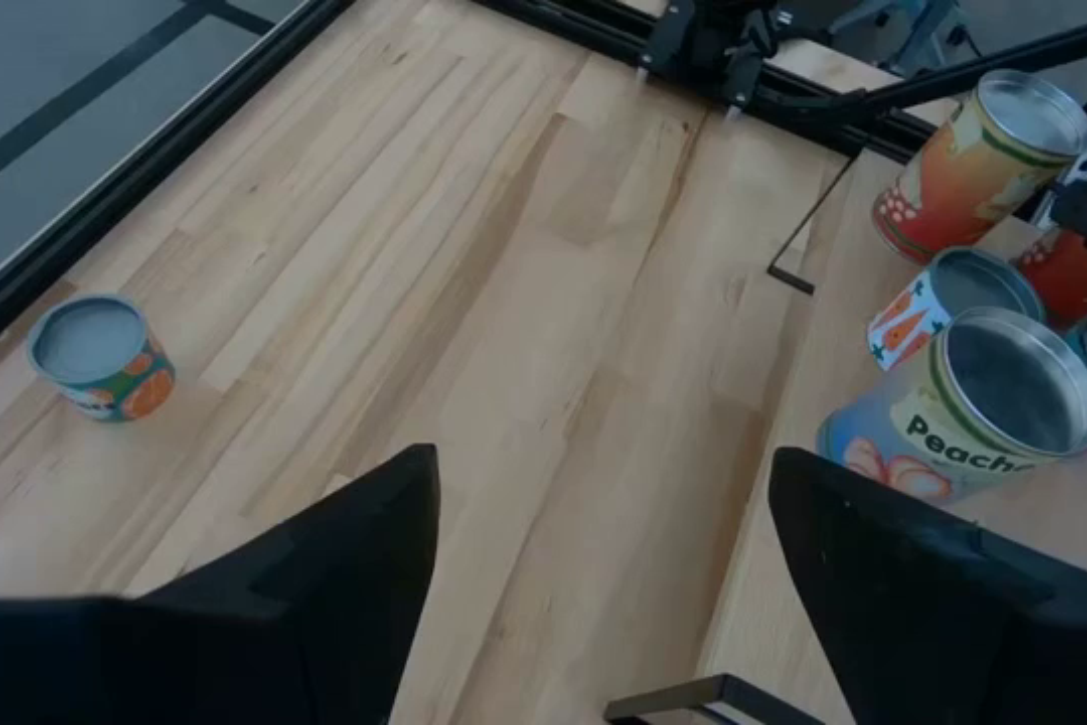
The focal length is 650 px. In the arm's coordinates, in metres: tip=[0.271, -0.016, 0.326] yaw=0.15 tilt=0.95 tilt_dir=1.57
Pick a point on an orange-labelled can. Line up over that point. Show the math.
Orange-labelled can: pixel (1015, 133)
Going straight down, the gripper lands at: (457, 708)
Offset right in the picture ≈ 0.258 m
Offset up in the picture ≈ 0.255 m
Picture right, in the arm's axes = (cos(yaw), sin(yaw)) = (cos(0.15), sin(0.15)) = (0.989, 0.149)
Picture up, in the arm's axes = (-sin(yaw), cos(yaw)) = (-0.149, 0.989)
Move = offset right · picture right + offset up · picture up = 0.258 · (0.989, 0.149) + 0.255 · (-0.149, 0.989) = (0.217, 0.291) m
New position = tip + move = (0.271, -0.016) + (0.217, 0.291) = (0.488, 0.275) m
Distance to move = √(0.217² + 0.291²) = 0.363 m
Lined up already (within 0.02 m)? 0.363 ≥ 0.02, so no
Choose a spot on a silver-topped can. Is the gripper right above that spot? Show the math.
Silver-topped can: pixel (969, 280)
Going straight down, the gripper lands at: (457, 708)
Offset right in the picture ≈ 0.242 m
Offset up in the picture ≈ 0.189 m
Picture right, in the arm's axes = (cos(yaw), sin(yaw)) = (cos(0.15), sin(0.15)) = (0.989, 0.149)
Picture up, in the arm's axes = (-sin(yaw), cos(yaw)) = (-0.149, 0.989)
Move = offset right · picture right + offset up · picture up = 0.242 · (0.989, 0.149) + 0.189 · (-0.149, 0.989) = (0.211, 0.223) m
New position = tip + move = (0.271, -0.016) + (0.211, 0.223) = (0.482, 0.207) m
Distance to move = √(0.211² + 0.223²) = 0.307 m
Lined up (within 0.02 m)? 0.307 ≥ 0.02, so no
